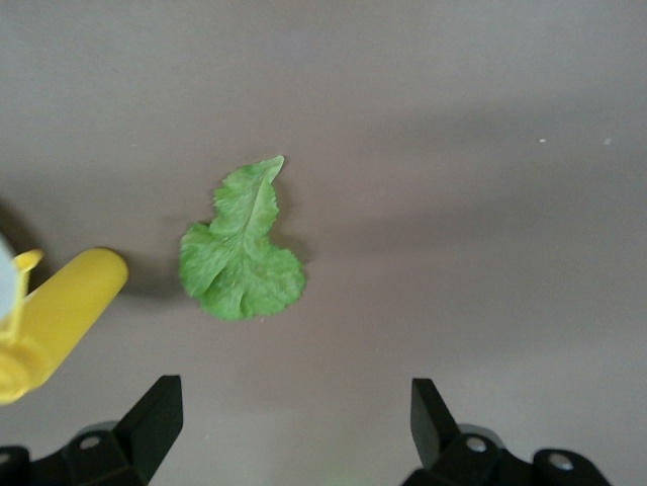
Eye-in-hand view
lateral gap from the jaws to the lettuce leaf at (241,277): Left by 6.8cm.
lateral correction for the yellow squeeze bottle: Left by 17.5cm.
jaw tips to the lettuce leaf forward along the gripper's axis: 21.4cm.
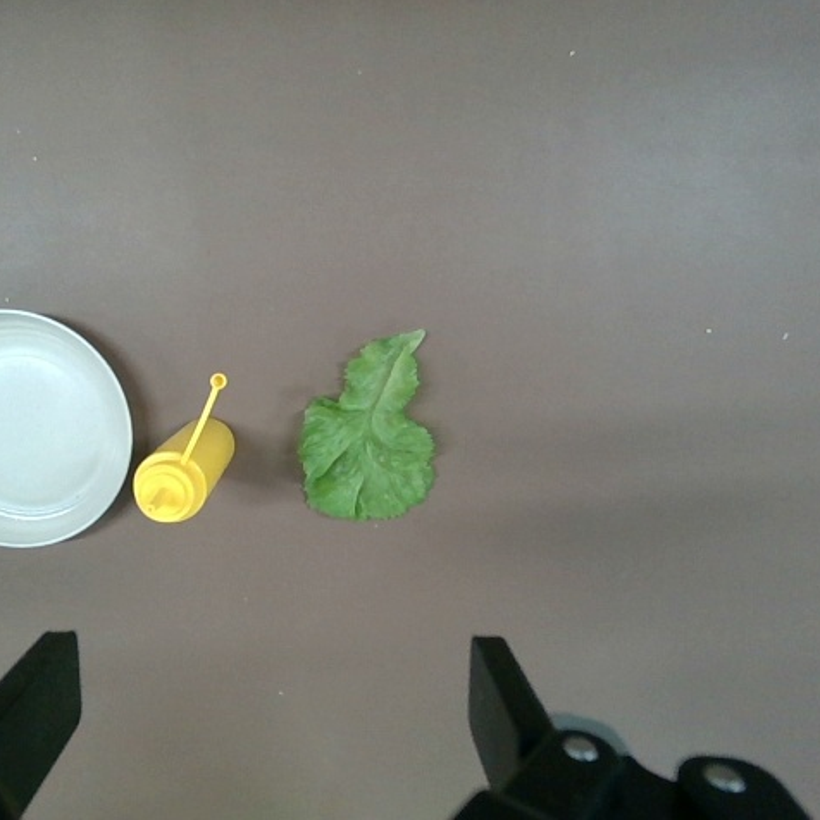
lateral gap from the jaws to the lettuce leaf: Right by 4.7cm.
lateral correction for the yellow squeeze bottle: Left by 7.9cm.
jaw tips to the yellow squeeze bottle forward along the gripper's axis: 25.2cm.
